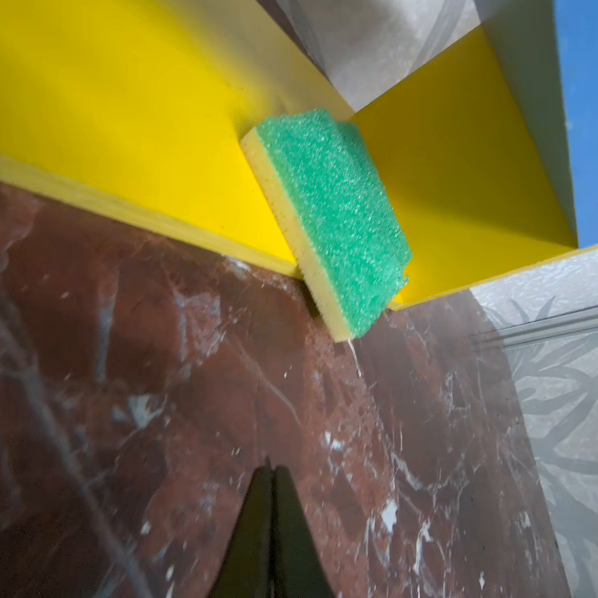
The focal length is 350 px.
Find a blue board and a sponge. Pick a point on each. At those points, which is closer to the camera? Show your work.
Blue board: at (552, 23), depth ~ 8.3 cm
Sponge: at (309, 158), depth ~ 18.8 cm
Depths: 8.3 < 18.8
Closer: blue board
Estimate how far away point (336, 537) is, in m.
0.169
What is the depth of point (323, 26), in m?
0.365
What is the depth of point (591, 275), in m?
0.626
